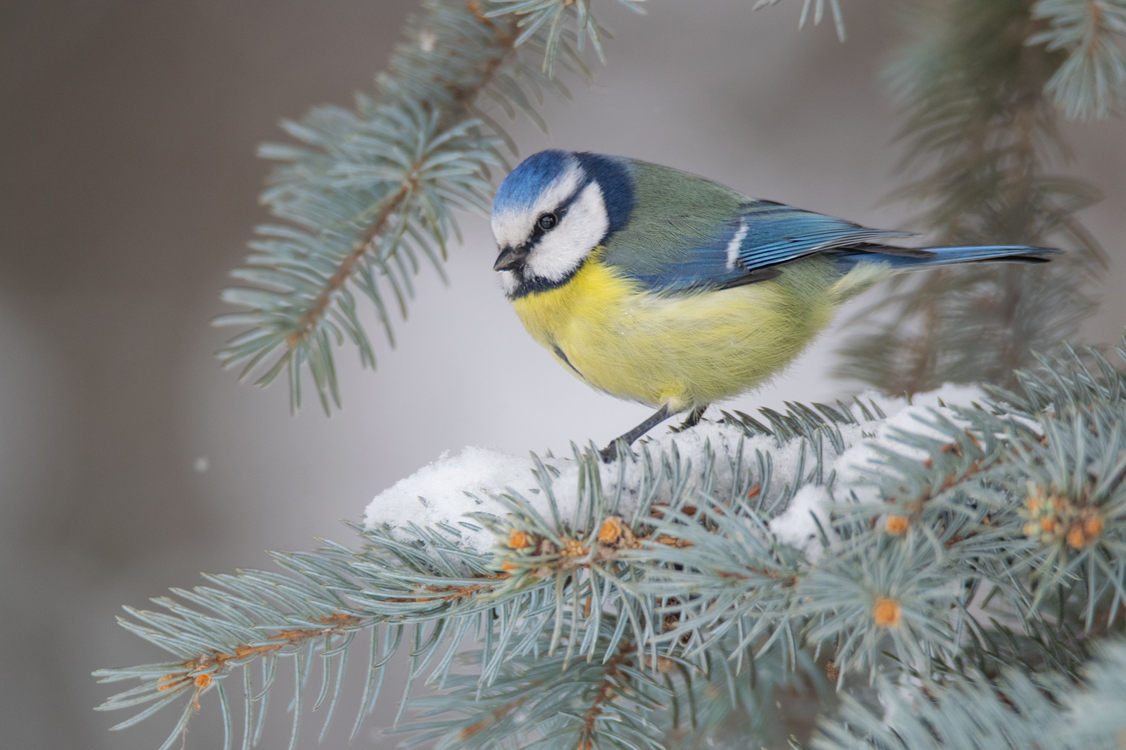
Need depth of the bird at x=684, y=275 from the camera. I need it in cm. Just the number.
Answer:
20.3
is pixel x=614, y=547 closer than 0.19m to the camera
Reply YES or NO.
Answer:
YES
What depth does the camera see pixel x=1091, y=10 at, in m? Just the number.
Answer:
0.160
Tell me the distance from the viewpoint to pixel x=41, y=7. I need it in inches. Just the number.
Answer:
11.5
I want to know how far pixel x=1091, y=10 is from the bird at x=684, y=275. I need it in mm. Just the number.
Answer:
82
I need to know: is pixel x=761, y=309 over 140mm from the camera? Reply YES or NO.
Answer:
YES
